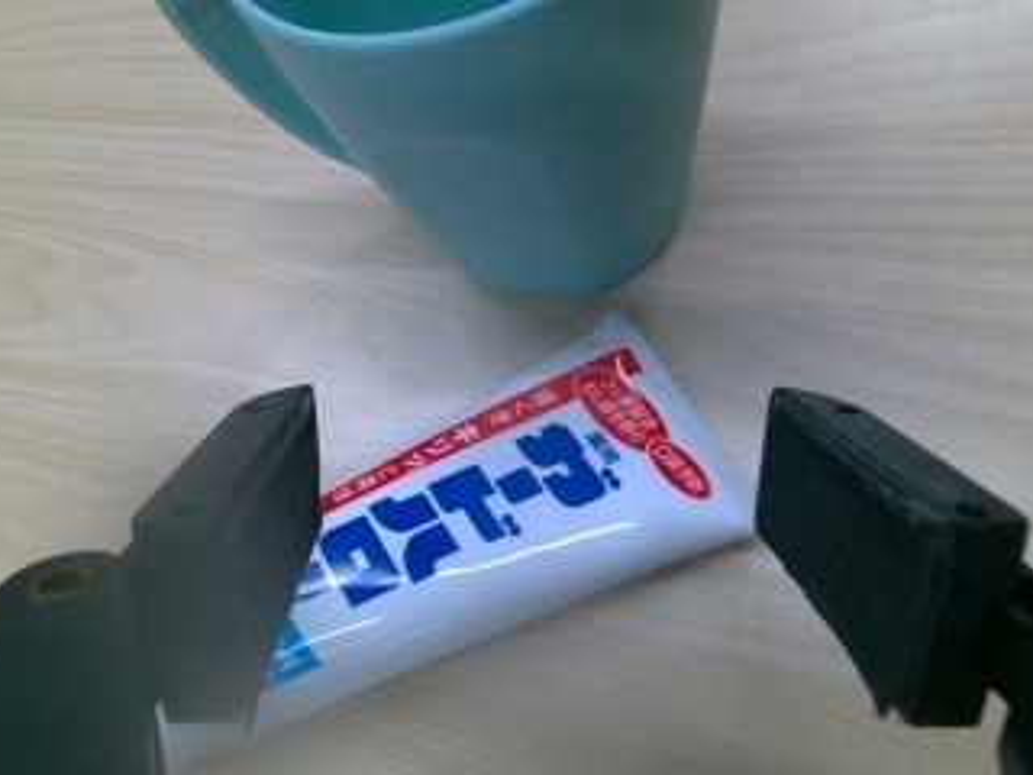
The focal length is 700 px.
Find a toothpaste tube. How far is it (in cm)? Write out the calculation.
Pixel: (569, 489)
Edge pixels: (429, 437), (507, 628)
Apparent size = sqrt((507 - 429)^2 + (628 - 437)^2) = 206 px
Real size ≈ 4.4 cm
Depth = focal length * real size / apparent size = 700 * 4.4 / 206 = 15.0 cm
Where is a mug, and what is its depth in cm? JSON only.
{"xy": [508, 108], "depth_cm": 11.0}
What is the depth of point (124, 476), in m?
0.210
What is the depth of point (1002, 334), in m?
0.155
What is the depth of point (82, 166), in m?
0.264
